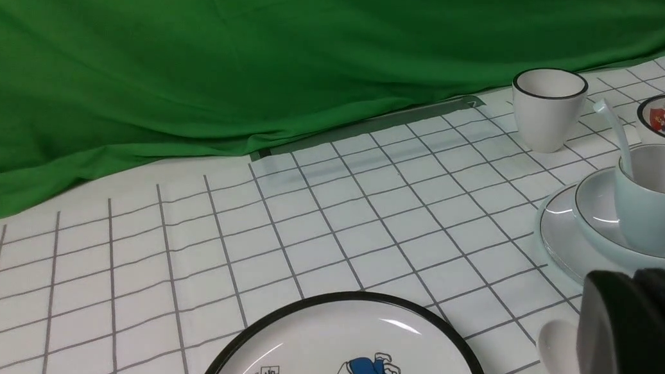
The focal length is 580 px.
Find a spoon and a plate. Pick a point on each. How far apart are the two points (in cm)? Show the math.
Spoon: at (556, 334), depth ≈ 40.6 cm
Plate: at (345, 340), depth ≈ 42.4 cm
Difference in the image plane ≈ 15.0 cm
Depth difference = 42.4 − 40.6 = 1.8 cm
Total distance = √(difference in the image plane² + depth difference²) = √(15.0² + 1.8²) = 15.1 cm
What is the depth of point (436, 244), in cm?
52.0
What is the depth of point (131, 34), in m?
0.58
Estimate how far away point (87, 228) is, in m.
0.55
